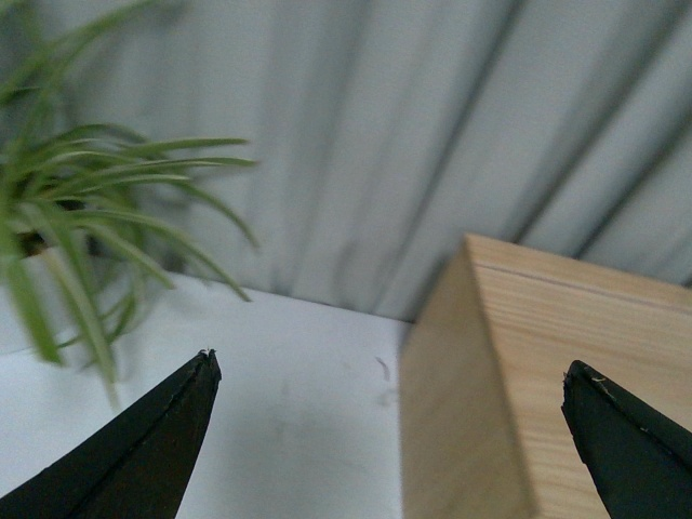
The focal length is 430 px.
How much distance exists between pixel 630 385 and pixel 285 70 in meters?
0.381

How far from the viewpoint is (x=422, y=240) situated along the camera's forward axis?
0.486 meters

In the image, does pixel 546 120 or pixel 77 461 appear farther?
pixel 546 120

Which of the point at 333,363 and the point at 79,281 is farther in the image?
the point at 333,363

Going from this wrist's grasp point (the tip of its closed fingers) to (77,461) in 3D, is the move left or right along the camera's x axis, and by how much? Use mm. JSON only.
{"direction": "left", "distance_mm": 50}

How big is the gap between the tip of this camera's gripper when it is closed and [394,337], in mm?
492

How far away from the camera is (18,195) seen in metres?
0.371

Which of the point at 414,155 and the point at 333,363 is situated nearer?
the point at 414,155

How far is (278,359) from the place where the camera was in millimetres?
509

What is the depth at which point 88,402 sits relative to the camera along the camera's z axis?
411 mm

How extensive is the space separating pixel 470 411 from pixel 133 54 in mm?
425

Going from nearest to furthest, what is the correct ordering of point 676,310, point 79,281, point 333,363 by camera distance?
point 79,281
point 676,310
point 333,363

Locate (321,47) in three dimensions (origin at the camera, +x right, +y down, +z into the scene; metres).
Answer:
(-0.021, -0.192, 0.377)

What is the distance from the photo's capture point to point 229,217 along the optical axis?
0.499 m

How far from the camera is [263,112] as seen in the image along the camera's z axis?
41.8 cm

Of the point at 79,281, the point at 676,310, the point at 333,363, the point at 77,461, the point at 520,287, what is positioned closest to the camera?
the point at 77,461

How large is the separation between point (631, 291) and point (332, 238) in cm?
31.7

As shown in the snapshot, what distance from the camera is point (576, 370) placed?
9.4 centimetres

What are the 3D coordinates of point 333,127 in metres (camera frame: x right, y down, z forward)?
(-0.012, -0.137, 0.424)

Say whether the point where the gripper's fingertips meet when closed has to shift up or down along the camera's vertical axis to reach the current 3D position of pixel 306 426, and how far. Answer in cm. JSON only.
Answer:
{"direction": "down", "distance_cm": 14.8}

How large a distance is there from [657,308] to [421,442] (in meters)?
0.261

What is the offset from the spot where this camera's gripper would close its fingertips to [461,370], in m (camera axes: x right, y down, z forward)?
(0.086, 0.065, 0.255)

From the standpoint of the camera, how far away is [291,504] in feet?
1.286

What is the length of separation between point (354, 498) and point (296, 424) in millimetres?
93

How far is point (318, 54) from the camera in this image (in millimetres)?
381

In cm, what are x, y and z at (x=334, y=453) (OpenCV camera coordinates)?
(-1.1, 19.2, 44.1)

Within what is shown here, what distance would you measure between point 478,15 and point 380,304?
14.04 inches
